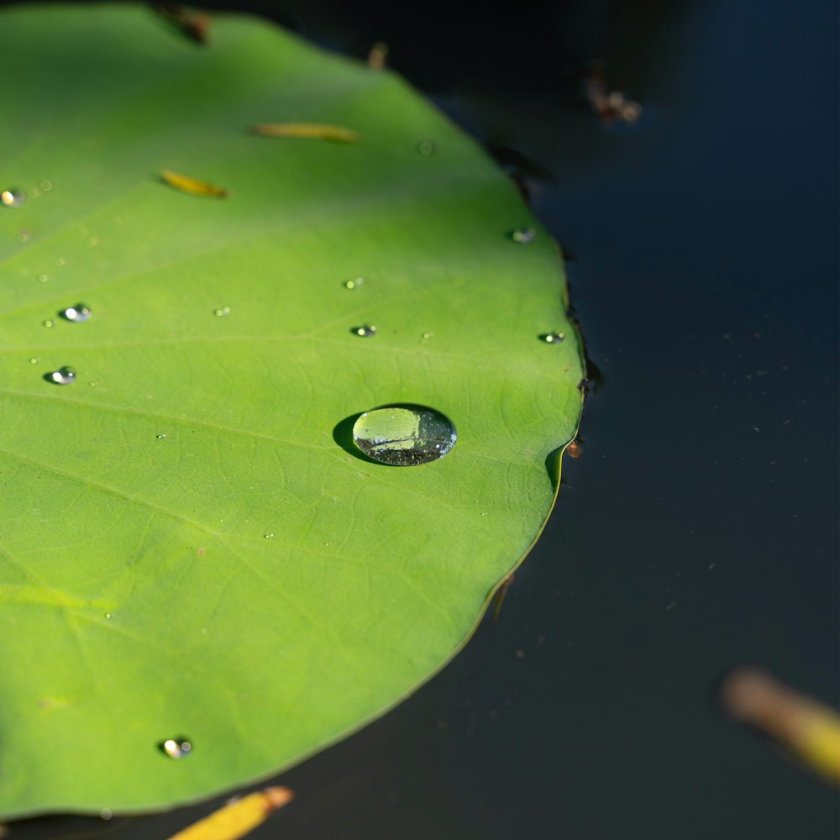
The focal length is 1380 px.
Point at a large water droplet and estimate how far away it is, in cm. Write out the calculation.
Pixel: (404, 434)
Endpoints: (353, 433), (456, 436)
Size in the image = √((456 - 353)² + (436 - 433)²) = 103 px
True size ≈ 1.5 cm
Depth = focal length × true size / size in the image = 1380 × 1.5 / 103 = 20.1 cm
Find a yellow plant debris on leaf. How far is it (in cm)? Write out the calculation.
Pixel: (307, 131)
Endpoints: (254, 128), (359, 135)
Size in the image = √((359 - 254)² + (135 - 128)²) = 105 px
True size ≈ 2.0 cm
Depth = focal length × true size / size in the image = 1380 × 2.0 / 105 = 26.3 cm
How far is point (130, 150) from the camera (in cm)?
25.1
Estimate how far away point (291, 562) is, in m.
0.192
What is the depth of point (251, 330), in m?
0.221
